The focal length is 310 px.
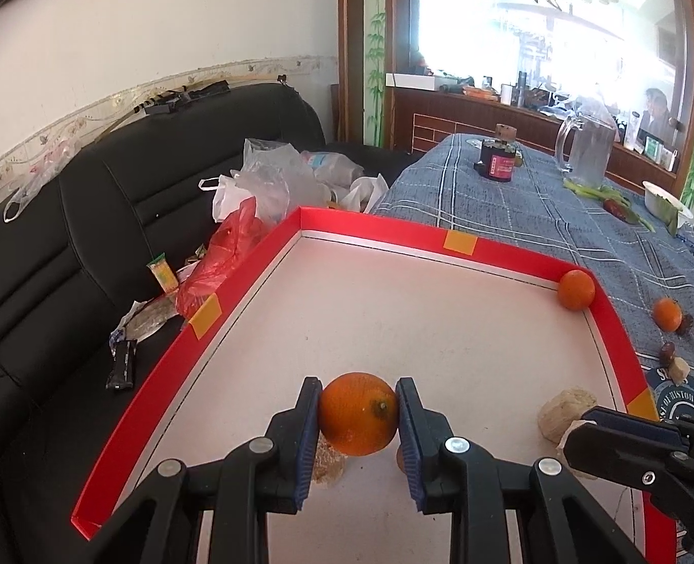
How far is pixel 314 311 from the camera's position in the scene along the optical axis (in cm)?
19.3

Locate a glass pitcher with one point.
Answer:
(586, 150)

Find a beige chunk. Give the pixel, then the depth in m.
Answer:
(328, 464), 0.106 m

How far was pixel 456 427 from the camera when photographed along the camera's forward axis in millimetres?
132

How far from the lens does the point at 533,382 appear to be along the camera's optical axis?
0.504ft

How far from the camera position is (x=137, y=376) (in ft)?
1.75

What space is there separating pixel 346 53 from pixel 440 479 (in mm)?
1566

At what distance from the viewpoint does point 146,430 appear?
108 mm

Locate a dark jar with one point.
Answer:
(498, 162)

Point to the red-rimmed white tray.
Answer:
[386, 223]

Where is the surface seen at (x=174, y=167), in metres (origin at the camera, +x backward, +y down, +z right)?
(-0.786, -0.347, -0.514)

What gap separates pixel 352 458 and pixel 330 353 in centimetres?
6.2

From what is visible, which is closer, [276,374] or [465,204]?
[276,374]

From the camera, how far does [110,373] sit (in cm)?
52.7

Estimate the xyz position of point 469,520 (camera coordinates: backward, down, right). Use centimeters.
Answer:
(-4.8, 5.0, 2.5)

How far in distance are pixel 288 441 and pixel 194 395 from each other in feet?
0.28

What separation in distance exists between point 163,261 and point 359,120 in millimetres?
1168

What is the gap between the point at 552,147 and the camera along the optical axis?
844 millimetres

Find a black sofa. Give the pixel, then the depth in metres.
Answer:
(108, 205), 0.637 metres

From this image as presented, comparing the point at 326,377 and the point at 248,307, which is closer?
the point at 326,377

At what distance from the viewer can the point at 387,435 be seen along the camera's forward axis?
100 mm

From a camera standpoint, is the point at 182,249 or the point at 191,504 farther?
the point at 182,249
